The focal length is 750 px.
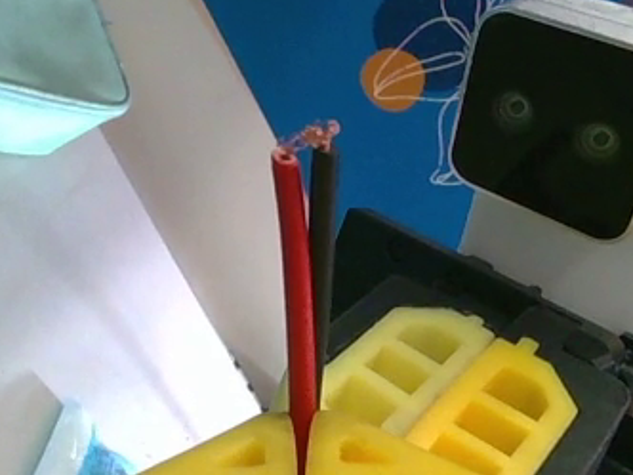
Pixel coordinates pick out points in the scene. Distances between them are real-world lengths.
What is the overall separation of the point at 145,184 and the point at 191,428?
27.5 cm

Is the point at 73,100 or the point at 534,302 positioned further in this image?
the point at 73,100

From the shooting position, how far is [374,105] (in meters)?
0.73

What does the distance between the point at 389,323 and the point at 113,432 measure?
1.556 feet

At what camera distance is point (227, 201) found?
794 millimetres

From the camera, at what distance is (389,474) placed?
7.7 centimetres

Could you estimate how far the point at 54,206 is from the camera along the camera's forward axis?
0.61 metres

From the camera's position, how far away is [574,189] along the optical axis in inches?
6.06

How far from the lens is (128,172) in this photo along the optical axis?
2.637ft

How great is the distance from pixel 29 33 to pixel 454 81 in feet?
1.27

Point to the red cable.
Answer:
[290,294]

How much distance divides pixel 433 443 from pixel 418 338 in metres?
0.03

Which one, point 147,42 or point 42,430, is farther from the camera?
point 147,42

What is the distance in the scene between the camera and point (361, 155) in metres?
0.75

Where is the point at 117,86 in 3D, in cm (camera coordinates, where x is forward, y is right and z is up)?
(58.6, -15.9, 12.0)

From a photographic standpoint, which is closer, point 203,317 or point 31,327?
point 31,327

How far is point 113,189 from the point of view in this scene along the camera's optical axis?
69.0 cm

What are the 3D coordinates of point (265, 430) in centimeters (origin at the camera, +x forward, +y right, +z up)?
(8.7, -0.6, -2.2)
